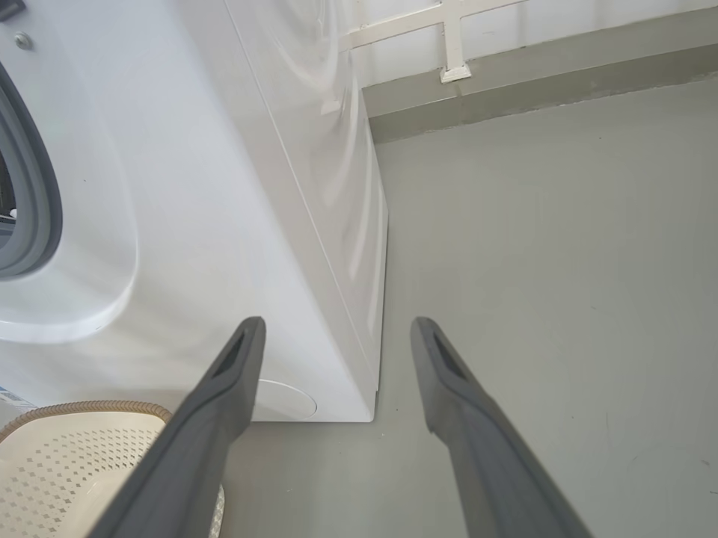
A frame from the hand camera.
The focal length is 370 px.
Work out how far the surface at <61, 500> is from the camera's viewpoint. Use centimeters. Roughly 41.6 centimeters.
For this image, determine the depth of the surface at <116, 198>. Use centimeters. I'd estimate 21.6 centimeters.
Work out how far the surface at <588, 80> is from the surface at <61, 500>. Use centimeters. Around 111.5 centimeters, point to point.
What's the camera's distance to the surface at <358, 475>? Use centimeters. The depth is 38.4 centimeters.
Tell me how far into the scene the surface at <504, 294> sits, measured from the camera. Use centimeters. Depth: 49.7 centimeters.
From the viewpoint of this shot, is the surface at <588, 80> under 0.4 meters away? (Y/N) N
